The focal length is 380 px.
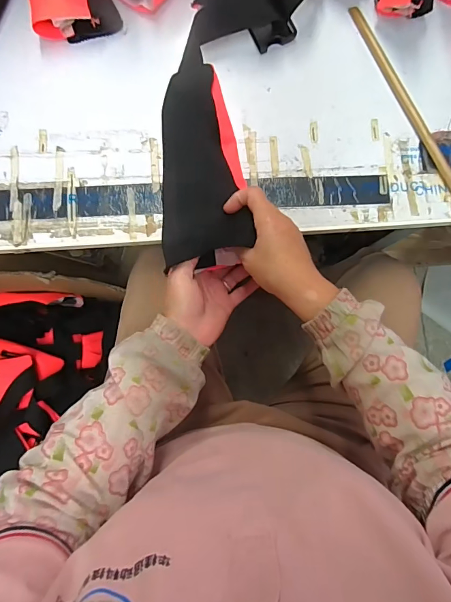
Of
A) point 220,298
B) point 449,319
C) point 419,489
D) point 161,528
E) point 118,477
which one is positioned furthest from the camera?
point 449,319

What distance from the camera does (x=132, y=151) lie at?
0.473m

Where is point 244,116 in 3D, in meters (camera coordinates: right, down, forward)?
(0.025, -0.242, 0.476)

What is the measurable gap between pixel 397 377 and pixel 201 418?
0.252m

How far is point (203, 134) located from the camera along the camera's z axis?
0.422 m

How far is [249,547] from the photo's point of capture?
10.35 inches

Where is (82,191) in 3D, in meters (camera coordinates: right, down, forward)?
(-0.175, -0.137, 0.465)

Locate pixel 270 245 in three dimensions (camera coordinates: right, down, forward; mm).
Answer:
(47, -59, 385)

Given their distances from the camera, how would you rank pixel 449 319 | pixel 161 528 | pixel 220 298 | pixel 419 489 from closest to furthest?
pixel 161 528, pixel 419 489, pixel 220 298, pixel 449 319

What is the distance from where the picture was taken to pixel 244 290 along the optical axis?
476 millimetres

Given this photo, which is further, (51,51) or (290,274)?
(51,51)

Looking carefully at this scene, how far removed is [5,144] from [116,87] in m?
0.155

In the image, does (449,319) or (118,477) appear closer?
(118,477)

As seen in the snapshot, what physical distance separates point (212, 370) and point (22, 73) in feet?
1.551

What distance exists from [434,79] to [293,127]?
0.210 meters

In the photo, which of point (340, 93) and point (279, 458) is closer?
point (279, 458)

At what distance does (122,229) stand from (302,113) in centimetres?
27.8

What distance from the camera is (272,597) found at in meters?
0.228

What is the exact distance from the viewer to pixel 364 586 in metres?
0.227

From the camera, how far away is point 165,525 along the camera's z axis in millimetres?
281

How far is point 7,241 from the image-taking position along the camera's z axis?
0.461 metres

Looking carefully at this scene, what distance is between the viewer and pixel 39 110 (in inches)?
18.69

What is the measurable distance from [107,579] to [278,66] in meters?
0.554
